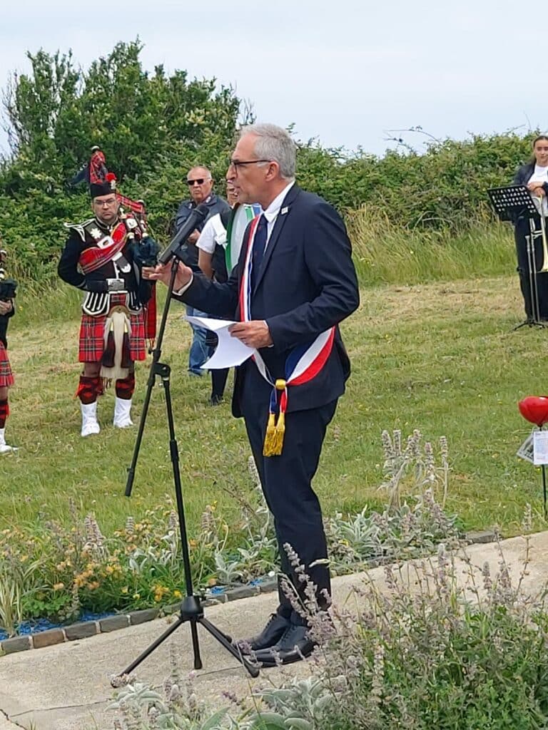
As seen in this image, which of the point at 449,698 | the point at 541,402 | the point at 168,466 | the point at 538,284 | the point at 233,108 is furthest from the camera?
the point at 233,108

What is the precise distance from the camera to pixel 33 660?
4953 millimetres

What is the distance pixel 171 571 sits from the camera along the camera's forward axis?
5.69 m

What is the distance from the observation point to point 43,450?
31.6ft

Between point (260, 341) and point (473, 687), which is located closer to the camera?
point (473, 687)

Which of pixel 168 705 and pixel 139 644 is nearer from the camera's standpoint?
pixel 168 705

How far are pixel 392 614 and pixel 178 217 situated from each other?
7.67 m

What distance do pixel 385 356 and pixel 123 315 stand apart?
11.3 ft

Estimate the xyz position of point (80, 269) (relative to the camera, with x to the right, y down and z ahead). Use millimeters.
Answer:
(-1551, -768, 9758)

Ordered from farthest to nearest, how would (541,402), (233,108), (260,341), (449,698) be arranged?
(233,108)
(541,402)
(260,341)
(449,698)

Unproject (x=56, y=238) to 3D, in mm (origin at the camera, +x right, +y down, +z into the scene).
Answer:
(-3779, -2203, 21203)

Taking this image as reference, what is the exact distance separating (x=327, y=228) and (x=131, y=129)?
20744mm

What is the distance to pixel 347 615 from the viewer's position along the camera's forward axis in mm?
3553

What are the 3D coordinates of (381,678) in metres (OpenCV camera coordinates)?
(0.30, 0.89, 3.46)

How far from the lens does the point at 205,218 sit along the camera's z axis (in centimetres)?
479

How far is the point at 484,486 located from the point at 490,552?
1.53 metres

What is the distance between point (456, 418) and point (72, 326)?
9183 millimetres

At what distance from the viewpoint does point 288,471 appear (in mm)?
4570

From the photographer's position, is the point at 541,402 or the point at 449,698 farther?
the point at 541,402

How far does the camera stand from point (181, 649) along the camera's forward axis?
4.90m

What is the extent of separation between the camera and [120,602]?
550cm

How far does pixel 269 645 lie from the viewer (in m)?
4.68

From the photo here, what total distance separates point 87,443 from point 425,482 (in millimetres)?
4096
